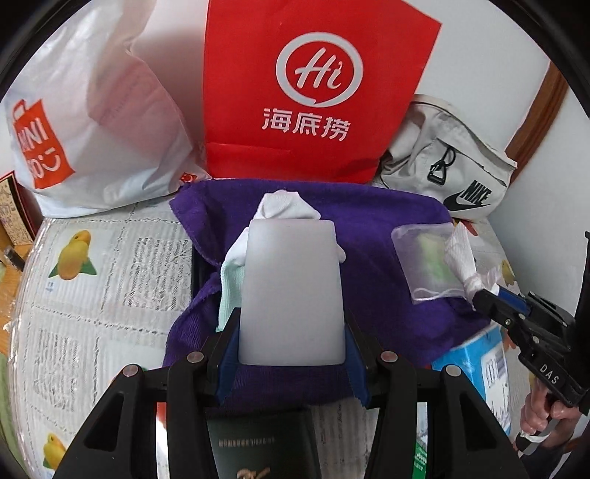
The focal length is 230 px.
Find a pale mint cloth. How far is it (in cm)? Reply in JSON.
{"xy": [285, 205], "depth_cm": 15.8}
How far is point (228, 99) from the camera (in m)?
0.184
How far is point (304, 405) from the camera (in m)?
0.124
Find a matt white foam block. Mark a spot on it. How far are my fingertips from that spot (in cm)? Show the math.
Where the fingertips would meet: at (290, 315), depth ≈ 13.1 cm
Matt white foam block: at (291, 323), depth ≈ 10.0 cm
Ahead = object depth − fingertip depth = 10.0 − 13.1 = -3.1 cm
Right of the fingertips ≈ 0.1 cm
Down from the fingertips ≈ -0.4 cm
Distance = √(ahead² + right² + down²) = √((-3.1)² + 0.1² + (-0.4)²) = 3.1 cm
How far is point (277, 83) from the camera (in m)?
0.173
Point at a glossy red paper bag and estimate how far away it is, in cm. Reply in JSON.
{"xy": [310, 87], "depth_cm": 17.7}
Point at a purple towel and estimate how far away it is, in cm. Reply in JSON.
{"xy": [214, 212], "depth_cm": 20.9}
